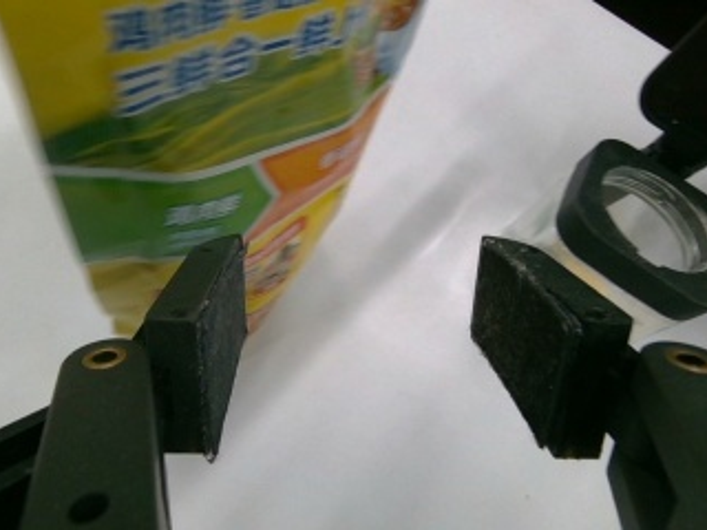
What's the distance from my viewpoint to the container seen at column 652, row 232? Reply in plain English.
From the lens, the container seen at column 652, row 232 is about 23.6 centimeters away.
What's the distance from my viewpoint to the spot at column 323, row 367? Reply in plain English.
From the lens, the spot at column 323, row 367 is about 22.4 centimeters away.
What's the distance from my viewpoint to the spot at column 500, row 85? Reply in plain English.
From the lens, the spot at column 500, row 85 is about 37.9 centimeters away.
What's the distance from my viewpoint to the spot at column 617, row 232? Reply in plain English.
From the lens, the spot at column 617, row 232 is about 20.7 centimeters away.
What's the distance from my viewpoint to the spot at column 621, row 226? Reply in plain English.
From the lens, the spot at column 621, row 226 is about 23.3 centimeters away.
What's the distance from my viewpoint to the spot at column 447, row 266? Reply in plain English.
From the lens, the spot at column 447, row 266 is about 27.8 centimeters away.
